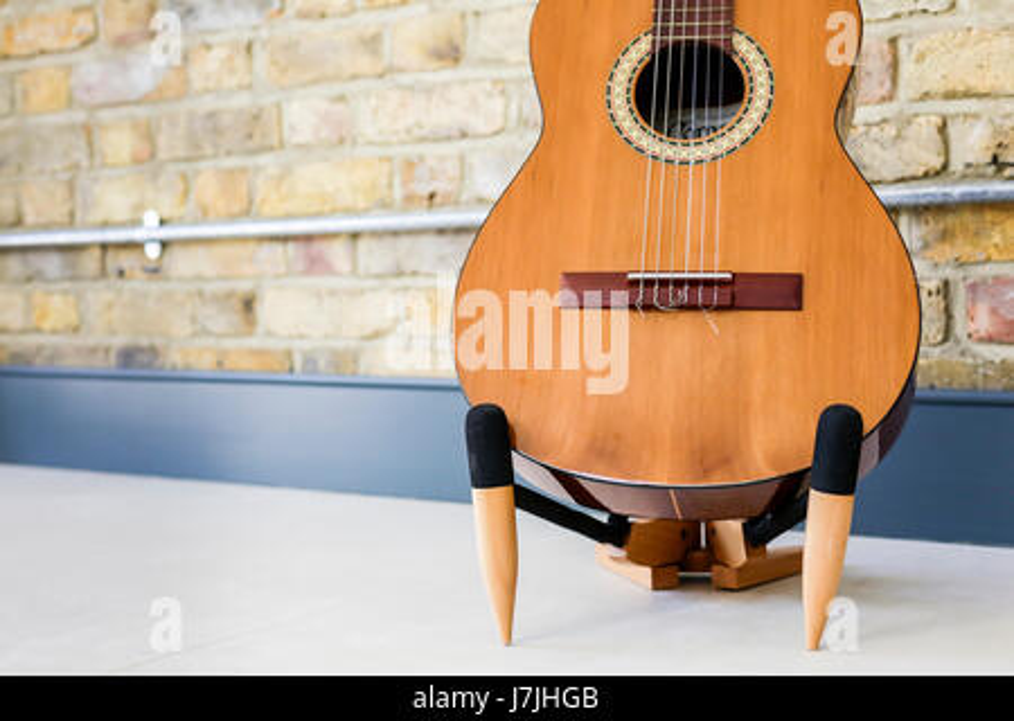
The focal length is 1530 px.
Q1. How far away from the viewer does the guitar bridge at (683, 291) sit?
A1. About 114.2 cm.

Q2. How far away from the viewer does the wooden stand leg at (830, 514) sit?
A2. About 107.0 cm.

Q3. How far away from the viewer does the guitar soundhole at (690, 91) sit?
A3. About 125.3 cm.

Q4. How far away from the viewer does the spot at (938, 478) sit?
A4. About 148.1 cm.

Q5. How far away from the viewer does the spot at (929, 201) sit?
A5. About 148.0 cm.

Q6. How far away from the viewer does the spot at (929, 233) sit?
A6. About 150.3 cm.

